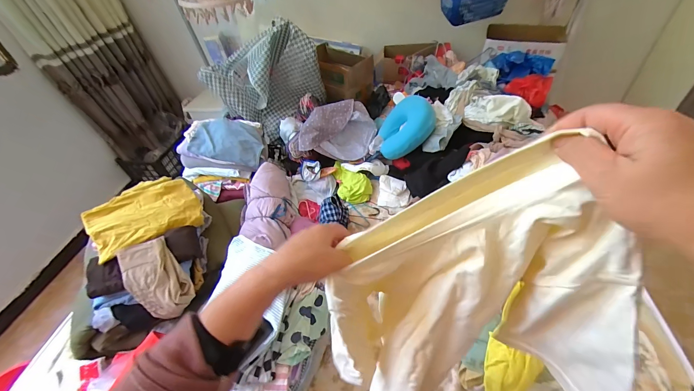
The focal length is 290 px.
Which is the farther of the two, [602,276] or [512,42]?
[512,42]

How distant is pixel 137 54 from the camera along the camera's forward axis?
72.88 inches

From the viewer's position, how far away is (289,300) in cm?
71.1

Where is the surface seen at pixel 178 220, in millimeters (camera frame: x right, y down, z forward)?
(-493, 75, 856)

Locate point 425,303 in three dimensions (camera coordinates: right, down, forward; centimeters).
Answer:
(10.2, 13.9, 37.8)

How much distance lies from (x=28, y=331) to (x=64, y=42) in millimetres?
1414

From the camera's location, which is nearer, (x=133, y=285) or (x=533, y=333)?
(x=533, y=333)

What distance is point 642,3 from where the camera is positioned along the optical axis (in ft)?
5.13

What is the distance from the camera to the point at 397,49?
1539 millimetres

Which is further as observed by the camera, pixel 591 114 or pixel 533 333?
pixel 533 333

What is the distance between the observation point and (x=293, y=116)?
1.45 metres

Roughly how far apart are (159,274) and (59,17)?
159.0 centimetres

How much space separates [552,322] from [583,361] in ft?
0.13

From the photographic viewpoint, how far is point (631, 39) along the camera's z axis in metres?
1.66

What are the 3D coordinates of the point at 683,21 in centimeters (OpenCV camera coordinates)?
(169.4, -87.4, 147.1)

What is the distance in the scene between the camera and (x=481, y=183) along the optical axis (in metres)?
0.29

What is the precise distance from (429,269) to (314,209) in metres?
0.84

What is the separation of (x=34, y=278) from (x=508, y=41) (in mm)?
2587

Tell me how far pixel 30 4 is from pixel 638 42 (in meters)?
3.10

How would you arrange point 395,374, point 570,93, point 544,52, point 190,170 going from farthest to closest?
point 570,93, point 544,52, point 190,170, point 395,374

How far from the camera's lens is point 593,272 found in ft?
0.84

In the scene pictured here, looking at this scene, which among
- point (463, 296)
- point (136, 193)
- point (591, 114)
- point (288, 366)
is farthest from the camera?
point (136, 193)

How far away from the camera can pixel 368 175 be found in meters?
1.27
